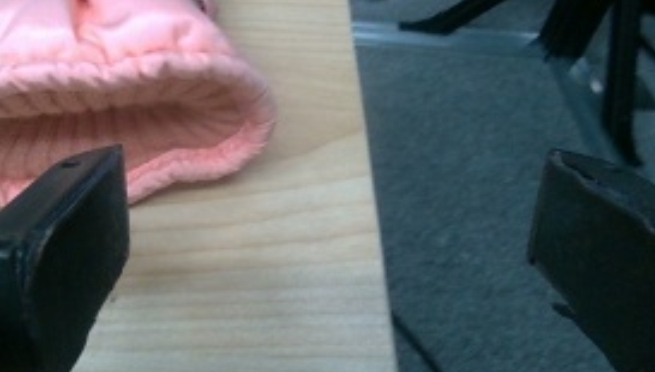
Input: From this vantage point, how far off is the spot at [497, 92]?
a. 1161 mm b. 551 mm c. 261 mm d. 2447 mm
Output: a
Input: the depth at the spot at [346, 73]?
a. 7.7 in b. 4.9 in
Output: a
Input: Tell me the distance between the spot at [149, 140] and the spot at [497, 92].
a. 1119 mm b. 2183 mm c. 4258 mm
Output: a
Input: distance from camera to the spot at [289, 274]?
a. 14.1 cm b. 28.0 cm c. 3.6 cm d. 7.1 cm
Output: a
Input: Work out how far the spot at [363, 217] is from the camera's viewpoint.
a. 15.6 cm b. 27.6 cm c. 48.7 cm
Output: a
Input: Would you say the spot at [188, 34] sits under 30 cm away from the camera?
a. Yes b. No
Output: a
